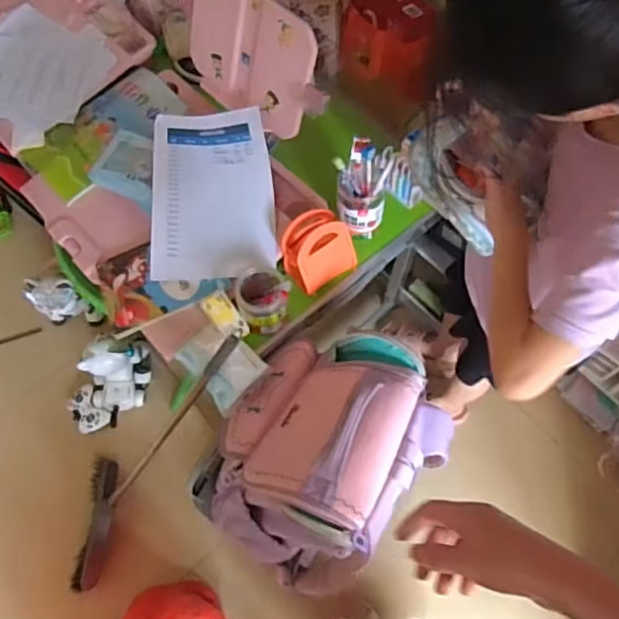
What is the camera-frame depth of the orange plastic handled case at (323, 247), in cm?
100.8
